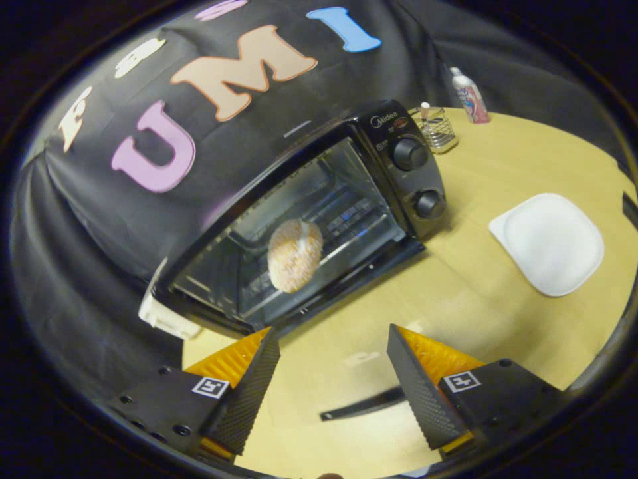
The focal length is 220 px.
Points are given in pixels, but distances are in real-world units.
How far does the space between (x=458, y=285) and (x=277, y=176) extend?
214mm

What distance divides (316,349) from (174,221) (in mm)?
666

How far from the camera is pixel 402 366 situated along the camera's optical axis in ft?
0.306

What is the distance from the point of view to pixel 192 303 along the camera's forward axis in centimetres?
20.2

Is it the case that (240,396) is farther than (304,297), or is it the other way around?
(304,297)

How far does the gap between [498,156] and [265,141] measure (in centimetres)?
57.6

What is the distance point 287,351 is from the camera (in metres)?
0.258

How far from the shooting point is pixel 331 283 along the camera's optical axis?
0.248 metres

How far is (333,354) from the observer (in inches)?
8.75

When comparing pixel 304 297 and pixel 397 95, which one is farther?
pixel 397 95

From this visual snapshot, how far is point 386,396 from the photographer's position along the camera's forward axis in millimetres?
153

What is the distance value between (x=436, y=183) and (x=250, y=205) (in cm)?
18.9

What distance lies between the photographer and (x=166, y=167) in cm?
51.2

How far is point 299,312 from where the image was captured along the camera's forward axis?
9.85 inches

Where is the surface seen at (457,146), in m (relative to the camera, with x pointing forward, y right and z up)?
(0.346, 0.283, 0.229)

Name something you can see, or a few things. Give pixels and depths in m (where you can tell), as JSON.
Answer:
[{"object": "small bottle", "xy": [470, 96]}, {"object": "white square plate", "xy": [548, 243]}, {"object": "round speckled bun", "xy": [294, 255]}, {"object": "wire holder", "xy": [438, 129]}, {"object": "black toaster oven", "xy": [329, 199]}, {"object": "dark strip", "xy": [363, 403], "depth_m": 0.158}]

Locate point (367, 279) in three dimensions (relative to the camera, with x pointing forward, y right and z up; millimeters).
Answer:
(240, 55, -52)

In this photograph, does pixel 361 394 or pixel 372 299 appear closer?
pixel 361 394
